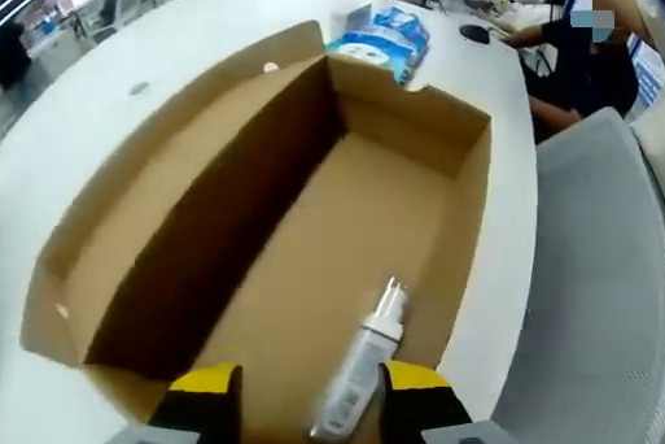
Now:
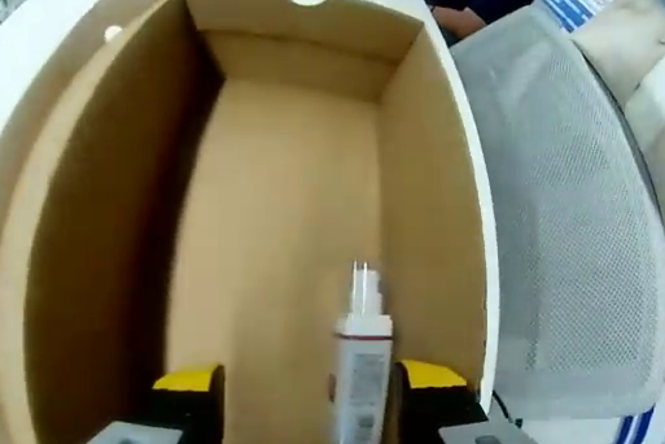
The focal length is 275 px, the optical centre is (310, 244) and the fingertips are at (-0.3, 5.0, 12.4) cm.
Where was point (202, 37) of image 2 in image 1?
[335, 95]
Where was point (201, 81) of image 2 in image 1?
[326, 128]
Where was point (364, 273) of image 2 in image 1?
[396, 290]
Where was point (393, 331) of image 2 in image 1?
[401, 337]
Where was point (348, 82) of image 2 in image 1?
[432, 157]
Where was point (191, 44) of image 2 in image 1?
[323, 97]
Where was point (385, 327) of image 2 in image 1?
[396, 333]
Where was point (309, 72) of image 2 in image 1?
[404, 143]
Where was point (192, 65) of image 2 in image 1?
[322, 114]
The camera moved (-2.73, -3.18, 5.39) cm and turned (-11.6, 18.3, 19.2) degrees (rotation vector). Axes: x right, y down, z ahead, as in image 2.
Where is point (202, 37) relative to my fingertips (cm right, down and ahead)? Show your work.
Match in image 1: (335, 95)
Lens distortion: too large to triangulate
Estimated depth: about 13.6 cm
Right of the camera: about -7.3 cm
Down from the camera: about -14.1 cm
Offset = (right, down, depth) - fingertips = (-7.3, -14.1, 13.6) - (-0.3, 5.0, 12.4) = (-7.0, -19.1, 1.2) cm
If I closed now, would that point be between the fingertips? no
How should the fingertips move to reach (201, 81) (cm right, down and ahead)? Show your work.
Match in image 1: (326, 128)
Lens distortion: too large to triangulate
Estimated depth: about 16.6 cm
Right of the camera: about -8.1 cm
Down from the camera: about -12.1 cm
Offset = (right, down, depth) - fingertips = (-8.1, -12.1, 16.6) - (-0.3, 5.0, 12.4) = (-7.8, -17.1, 4.2) cm
If I closed now, would that point be between the fingertips? no
